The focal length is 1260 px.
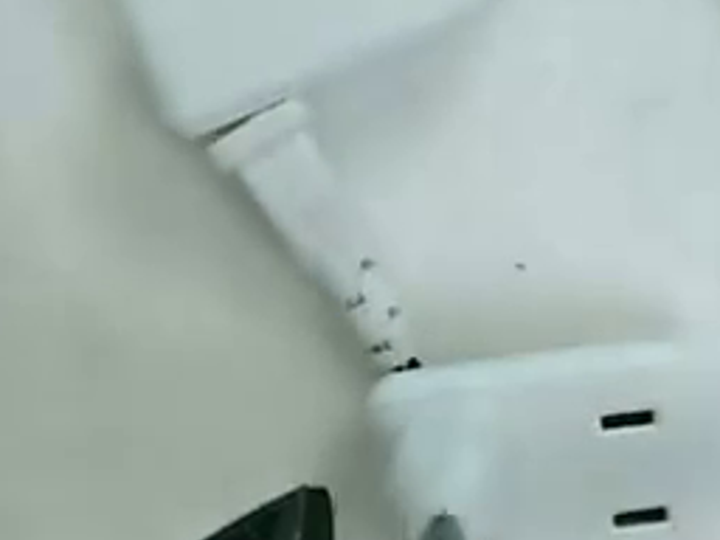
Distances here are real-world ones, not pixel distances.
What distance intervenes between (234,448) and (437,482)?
0.112 feet

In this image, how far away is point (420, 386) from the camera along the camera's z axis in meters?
0.16

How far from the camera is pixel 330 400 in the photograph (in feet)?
0.59

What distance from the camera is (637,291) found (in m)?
0.18

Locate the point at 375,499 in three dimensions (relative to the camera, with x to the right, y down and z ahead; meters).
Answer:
(0.002, 0.032, 0.178)

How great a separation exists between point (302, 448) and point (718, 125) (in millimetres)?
74

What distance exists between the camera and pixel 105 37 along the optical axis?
0.605 feet

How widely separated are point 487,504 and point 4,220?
8.0 cm

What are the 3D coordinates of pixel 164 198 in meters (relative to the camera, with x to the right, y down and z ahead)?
(-0.028, -0.010, 0.183)

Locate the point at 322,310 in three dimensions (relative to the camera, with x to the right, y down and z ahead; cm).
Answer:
(-0.5, 0.6, 18.0)

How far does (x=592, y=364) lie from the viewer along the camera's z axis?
16.0cm

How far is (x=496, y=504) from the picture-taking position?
0.520ft

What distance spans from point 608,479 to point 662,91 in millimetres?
56

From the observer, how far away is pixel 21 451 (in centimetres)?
18.2

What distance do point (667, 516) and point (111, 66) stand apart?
0.324 ft

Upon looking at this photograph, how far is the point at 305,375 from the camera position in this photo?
0.18 meters

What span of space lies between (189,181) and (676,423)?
76 mm

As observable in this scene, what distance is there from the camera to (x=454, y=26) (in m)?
0.18
